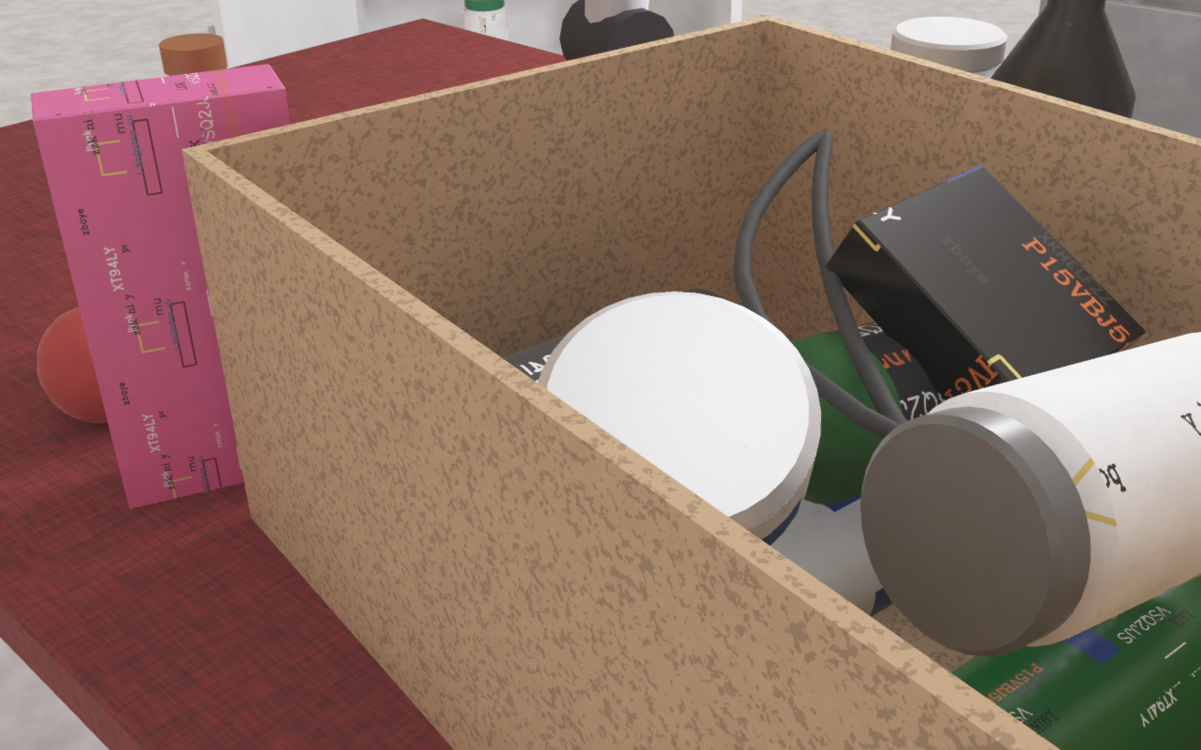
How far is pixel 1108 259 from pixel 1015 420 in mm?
230

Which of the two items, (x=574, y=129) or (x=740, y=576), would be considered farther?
(x=574, y=129)

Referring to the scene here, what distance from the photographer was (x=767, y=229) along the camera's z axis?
662mm

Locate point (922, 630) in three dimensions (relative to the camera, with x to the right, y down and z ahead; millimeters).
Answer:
(83, 66, 324)

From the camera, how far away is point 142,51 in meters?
3.543

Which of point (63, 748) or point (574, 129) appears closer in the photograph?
point (574, 129)

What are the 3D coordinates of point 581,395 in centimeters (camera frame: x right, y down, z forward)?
(-0.6, 0.6, 36.9)

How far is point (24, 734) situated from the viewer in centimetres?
132.8

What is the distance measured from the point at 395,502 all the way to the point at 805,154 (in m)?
0.229

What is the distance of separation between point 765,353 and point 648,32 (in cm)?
51.4

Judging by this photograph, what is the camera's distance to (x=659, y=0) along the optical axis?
2.128 meters

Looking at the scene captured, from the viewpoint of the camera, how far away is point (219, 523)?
54.9 centimetres

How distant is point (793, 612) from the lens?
249 millimetres

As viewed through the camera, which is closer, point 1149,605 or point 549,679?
point 549,679

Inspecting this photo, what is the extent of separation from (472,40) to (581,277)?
66.5cm

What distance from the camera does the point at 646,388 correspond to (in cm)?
37.0

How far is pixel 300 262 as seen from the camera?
0.405 m

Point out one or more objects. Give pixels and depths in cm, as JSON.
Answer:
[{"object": "can", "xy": [699, 399], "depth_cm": 36.7}, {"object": "box", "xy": [978, 287], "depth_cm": 43.1}]
